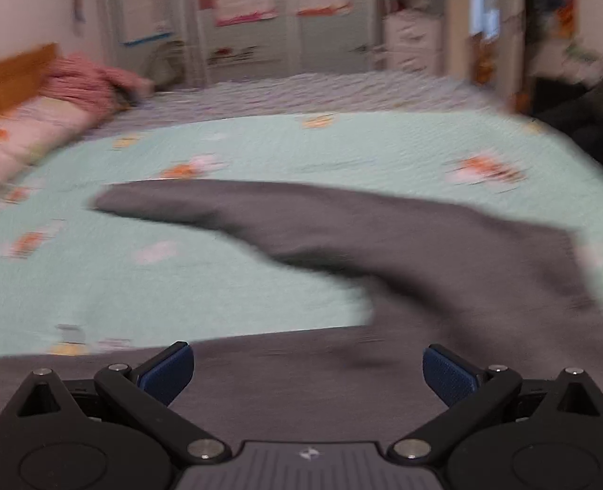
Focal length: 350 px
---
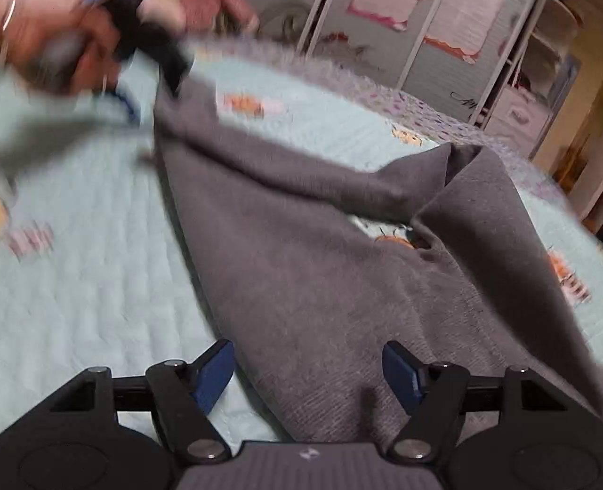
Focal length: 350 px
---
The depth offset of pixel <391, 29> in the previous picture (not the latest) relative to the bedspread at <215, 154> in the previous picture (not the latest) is 128.2 cm.
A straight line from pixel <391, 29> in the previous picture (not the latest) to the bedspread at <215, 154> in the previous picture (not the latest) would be 196.4 cm long.
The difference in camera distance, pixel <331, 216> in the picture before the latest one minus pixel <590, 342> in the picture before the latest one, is 19.4 cm.
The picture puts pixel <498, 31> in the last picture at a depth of 177.0 cm.
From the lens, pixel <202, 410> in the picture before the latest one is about 24.1 cm away.
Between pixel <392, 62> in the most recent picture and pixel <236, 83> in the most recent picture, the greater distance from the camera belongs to pixel <392, 62> in the most recent picture.
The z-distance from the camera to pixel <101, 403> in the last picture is 6.6 cm.
